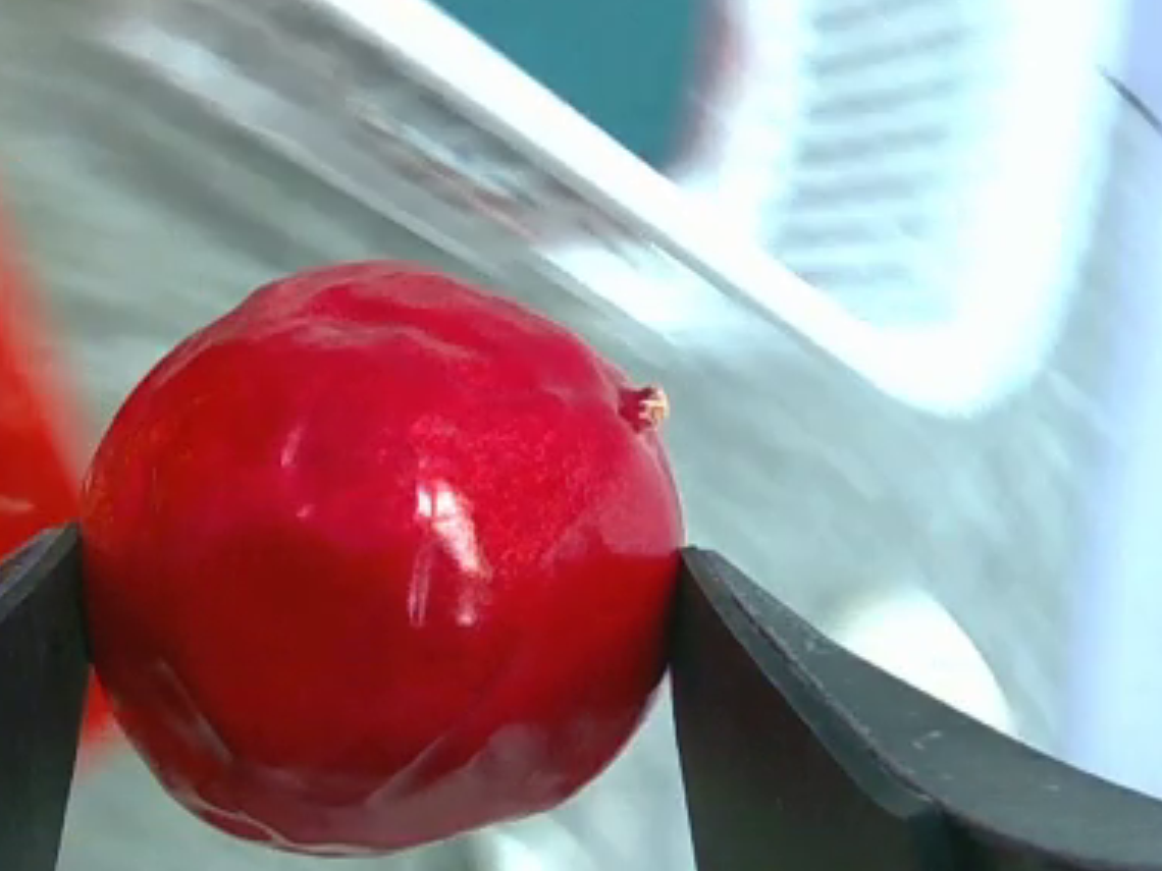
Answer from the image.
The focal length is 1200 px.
**Question:** I'd like to know the width of the glossy red tomato seen at 383,557. Report lengths in inches. Tell me briefly.
**Answer:** 2.6 inches, roughly.

**Question:** the depth at the glossy red tomato seen at 383,557 in inches? Tell me briefly.
**Answer:** The glossy red tomato seen at 383,557 sits about 4.5 inches away.

